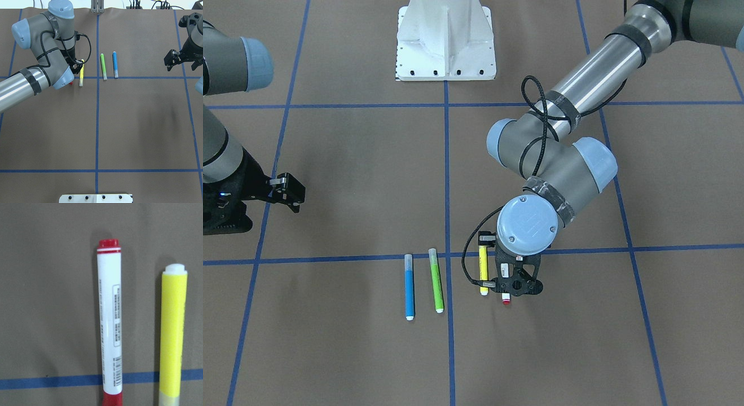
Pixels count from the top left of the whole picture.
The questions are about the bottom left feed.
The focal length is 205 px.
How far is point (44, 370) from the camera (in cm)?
17.4
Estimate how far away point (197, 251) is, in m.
0.140
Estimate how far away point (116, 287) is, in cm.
13.8
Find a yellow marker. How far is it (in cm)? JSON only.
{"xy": [173, 336], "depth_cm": 14.6}
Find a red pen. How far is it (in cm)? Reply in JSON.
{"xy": [109, 327], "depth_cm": 14.5}
